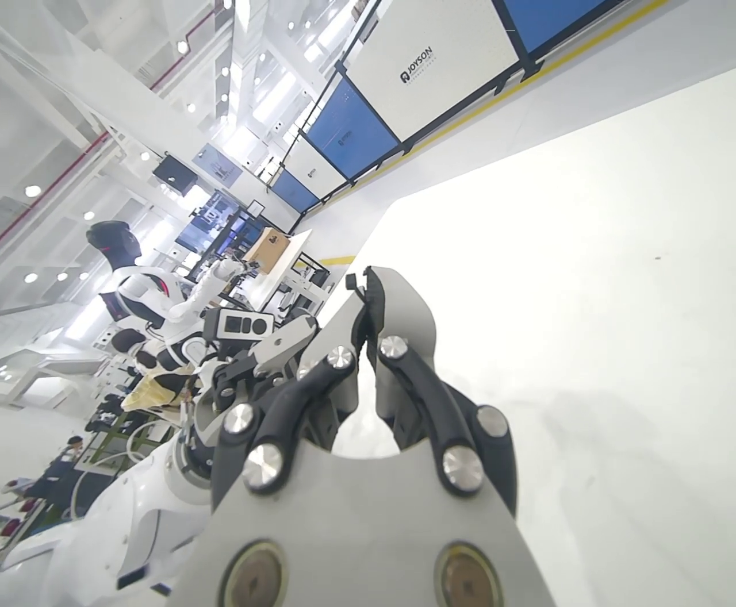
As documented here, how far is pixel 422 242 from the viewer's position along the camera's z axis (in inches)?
19.25

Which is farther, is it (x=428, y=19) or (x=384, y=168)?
(x=384, y=168)

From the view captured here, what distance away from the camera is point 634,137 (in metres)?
0.284

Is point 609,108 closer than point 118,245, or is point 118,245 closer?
point 609,108

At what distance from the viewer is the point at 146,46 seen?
14.126ft

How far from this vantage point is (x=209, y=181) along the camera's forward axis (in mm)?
4811

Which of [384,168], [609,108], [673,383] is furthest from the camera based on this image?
[384,168]

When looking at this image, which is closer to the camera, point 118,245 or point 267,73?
point 118,245

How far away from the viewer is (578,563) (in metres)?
0.154

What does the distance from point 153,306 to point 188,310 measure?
162 millimetres

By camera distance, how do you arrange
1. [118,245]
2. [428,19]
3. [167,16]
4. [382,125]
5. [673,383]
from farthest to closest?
[167,16], [382,125], [428,19], [118,245], [673,383]

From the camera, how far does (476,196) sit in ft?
1.450

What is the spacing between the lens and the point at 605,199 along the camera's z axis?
0.891ft

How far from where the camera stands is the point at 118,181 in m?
4.750

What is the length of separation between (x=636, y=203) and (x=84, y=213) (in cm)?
710.1

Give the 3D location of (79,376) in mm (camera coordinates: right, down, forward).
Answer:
(-4769, 1416, 4067)

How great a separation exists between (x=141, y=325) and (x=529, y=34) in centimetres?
305.4

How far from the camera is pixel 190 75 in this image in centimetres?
458.0

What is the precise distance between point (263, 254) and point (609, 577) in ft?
6.086

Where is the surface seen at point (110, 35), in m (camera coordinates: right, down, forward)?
(-4.166, -3.974, 3.939)

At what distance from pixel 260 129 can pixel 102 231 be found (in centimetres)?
466.4

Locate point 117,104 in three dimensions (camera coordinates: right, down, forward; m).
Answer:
(-3.976, -2.849, 3.898)

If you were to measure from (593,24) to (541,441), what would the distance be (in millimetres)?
2522
